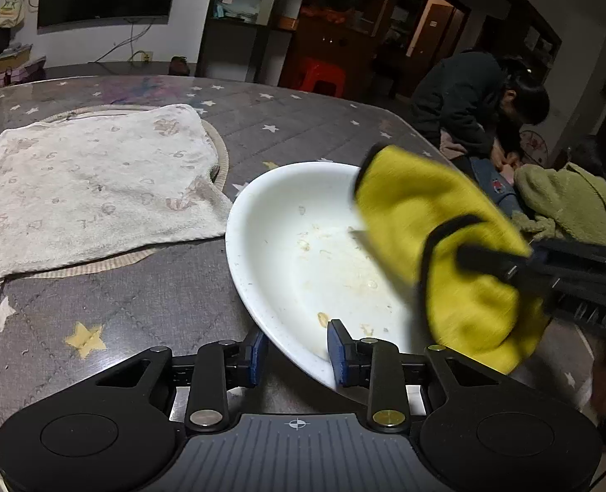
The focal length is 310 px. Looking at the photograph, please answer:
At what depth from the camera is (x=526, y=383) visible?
20.3 centimetres

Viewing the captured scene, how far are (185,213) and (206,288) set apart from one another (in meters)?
0.075

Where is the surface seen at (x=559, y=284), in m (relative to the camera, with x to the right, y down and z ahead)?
(0.126, 0.018, 0.113)

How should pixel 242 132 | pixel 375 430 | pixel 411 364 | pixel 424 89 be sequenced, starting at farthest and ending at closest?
pixel 424 89
pixel 242 132
pixel 411 364
pixel 375 430

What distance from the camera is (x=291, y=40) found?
1.895 meters

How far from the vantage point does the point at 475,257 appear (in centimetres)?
17.1

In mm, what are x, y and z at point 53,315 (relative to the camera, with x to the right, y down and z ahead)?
(-152, 41, 141)

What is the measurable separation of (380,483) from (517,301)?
0.151 meters

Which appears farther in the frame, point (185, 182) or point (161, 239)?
point (185, 182)

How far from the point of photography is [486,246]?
0.564 ft

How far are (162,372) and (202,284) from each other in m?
0.121

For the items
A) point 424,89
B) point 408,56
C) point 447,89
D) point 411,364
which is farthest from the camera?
point 408,56

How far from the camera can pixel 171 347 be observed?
0.516ft

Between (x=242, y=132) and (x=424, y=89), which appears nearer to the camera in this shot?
(x=242, y=132)

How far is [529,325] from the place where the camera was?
5.50 inches

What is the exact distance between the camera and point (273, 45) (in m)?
1.891

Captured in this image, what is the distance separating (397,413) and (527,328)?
0.134 metres

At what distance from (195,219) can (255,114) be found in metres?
0.266

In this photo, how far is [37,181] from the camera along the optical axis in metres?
0.214

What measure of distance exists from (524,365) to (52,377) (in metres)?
0.358

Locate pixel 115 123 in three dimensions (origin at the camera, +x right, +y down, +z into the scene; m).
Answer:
(-0.238, -0.159, 0.322)

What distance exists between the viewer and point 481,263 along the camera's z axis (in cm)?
16.7
